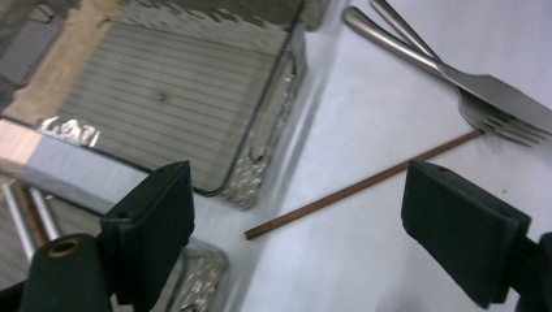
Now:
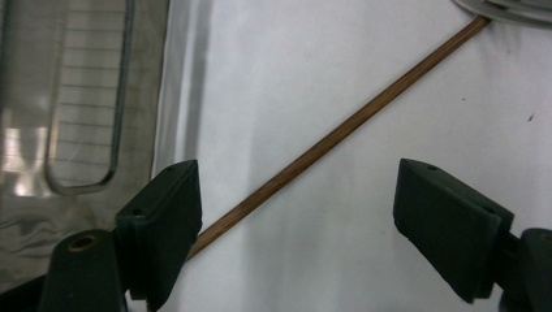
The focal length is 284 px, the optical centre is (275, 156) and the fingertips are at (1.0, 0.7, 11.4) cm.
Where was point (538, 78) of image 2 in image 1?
[510, 170]
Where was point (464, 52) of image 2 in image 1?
[467, 146]
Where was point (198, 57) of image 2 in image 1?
[310, 113]
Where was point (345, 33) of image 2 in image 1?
[399, 119]
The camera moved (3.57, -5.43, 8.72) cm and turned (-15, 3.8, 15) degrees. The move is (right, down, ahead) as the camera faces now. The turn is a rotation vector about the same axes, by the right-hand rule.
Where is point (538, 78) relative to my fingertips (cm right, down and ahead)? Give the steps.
Same point in image 1: (510, 170)
Lens distortion: small
Corrected for the turn = (510, 170) rotated by (15, -3.8, -15) degrees = (476, 37)
Disparity in x = 476 − 538 = -62 px
Pixels from centre = 476 − 275 = 201 px
Depth = (focal length × move right − pixels from centre × move ahead) / disparity = (284 × 3.57 − 201 × 8.72) / (-62) = (1013.88 − 1752.72) / (-62) = -738.84 / (-62) = 11.9 cm
Right of the camera = (x − centre x) × depth / focal length = (538 − 275) × 11.9 / 284 = 11.0 cm
Down from the camera = (y − centre y) × depth / focal length = (78 − 156) × 11.9 / 284 = -3.3 cm
From the fingertips = (right, down, depth) − fingertips = (11.0, -3.3, 11.9) − (1.0, 0.7, 11.4) = (10.0, -4.0, 0.5) cm
If I closed now, would that point be between the fingertips? no
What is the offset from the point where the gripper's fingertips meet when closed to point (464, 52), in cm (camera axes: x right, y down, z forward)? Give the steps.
Same point in image 1: (467, 146)
Lens distortion: small
Corrected for the turn = (467, 146) rotated by (15, -3.8, -15) degrees = (433, 23)
Disparity in x = 433 − 464 = -31 px
Pixels from centre = 433 − 275 = 158 px
Depth = (focal length × move right − pixels from centre × move ahead) / disparity = (284 × 3.57 − 158 × 8.72) / (-31) = (1013.88 − 1377.76) / (-31) = -363.88 / (-31) = 11.7 cm
Right of the camera = (x − centre x) × depth / focal length = (464 − 275) × 11.7 / 284 = 7.8 cm
Down from the camera = (y − centre y) × depth / focal length = (52 − 156) × 11.7 / 284 = -4.3 cm
From the fingertips = (right, down, depth) − fingertips = (7.8, -4.3, 11.7) − (1.0, 0.7, 11.4) = (6.8, -5.0, 0.3) cm
If I closed now, would that point be between the fingertips? no
